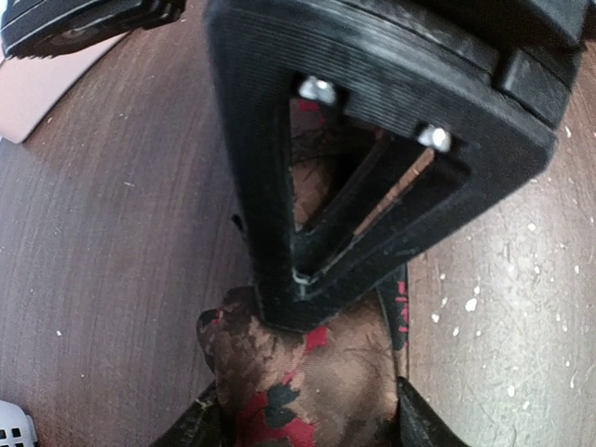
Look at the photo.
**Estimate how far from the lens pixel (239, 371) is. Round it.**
Pixel (239, 371) lies at roughly 8 cm from the camera.

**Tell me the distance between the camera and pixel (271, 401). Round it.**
From the viewpoint of this photo, pixel (271, 401) is 7 cm away.

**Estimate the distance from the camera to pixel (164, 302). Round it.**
In camera coordinates, pixel (164, 302) has a depth of 14 cm.

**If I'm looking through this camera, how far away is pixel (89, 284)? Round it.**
The distance from the camera to pixel (89, 284) comes out to 15 cm.

